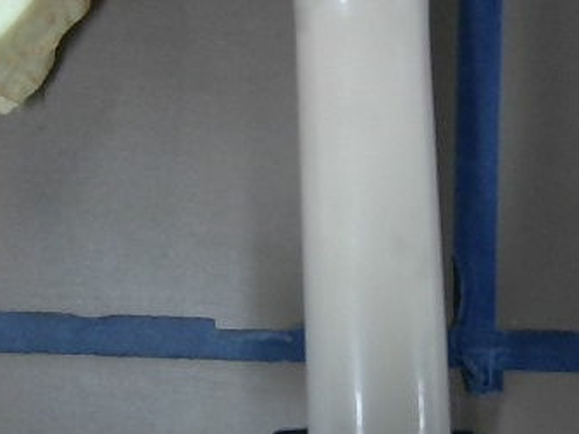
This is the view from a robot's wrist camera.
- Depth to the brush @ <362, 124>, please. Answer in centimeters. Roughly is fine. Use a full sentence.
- The brush @ <362, 124> appears at a camera distance of 12 cm.
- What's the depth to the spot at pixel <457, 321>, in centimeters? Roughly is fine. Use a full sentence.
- The spot at pixel <457, 321> lies at roughly 19 cm from the camera.
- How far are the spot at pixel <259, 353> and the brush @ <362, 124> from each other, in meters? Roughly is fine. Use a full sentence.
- The brush @ <362, 124> lies at a distance from the spot at pixel <259, 353> of about 0.08 m.
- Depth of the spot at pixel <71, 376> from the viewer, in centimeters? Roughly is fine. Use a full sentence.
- In camera coordinates, the spot at pixel <71, 376> has a depth of 19 cm.
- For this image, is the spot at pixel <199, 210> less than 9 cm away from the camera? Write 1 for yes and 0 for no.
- 0
